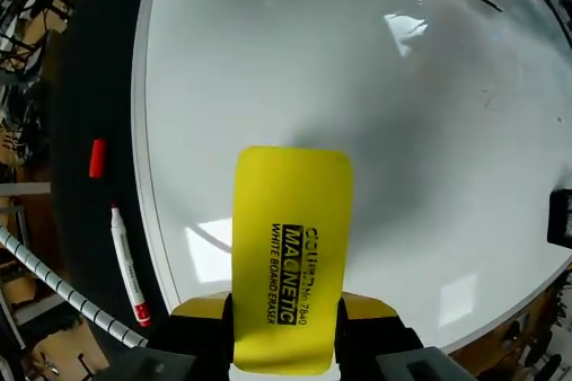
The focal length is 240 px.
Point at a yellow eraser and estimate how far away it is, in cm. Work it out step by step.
Pixel: (292, 193)
Edges: (232, 258), (345, 264)
Size in the image = √((345 − 232)² + (264 − 258)²) = 113 px
Real size ≈ 4.4 cm
Distance from the camera = focal length × real size ÷ size in the image = 240 × 4.4 ÷ 113 = 9.3 cm
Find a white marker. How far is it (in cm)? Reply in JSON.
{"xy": [137, 299], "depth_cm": 18.3}
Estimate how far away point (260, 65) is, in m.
0.17
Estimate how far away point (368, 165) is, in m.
0.17
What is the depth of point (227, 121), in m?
0.17
